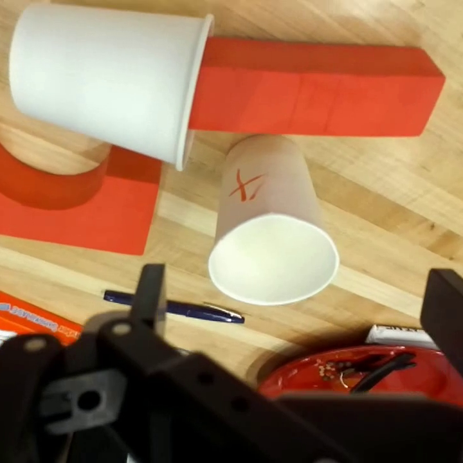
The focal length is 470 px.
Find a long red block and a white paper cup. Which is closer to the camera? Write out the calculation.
Long red block: at (276, 87), depth ≈ 23.6 cm
White paper cup: at (274, 256), depth ≈ 27.5 cm
Comparison: 23.6 < 27.5
Answer: long red block
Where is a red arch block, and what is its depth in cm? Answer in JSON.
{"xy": [88, 209], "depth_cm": 31.6}
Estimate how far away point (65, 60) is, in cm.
20.6
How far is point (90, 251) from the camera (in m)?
0.41
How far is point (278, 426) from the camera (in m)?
0.08
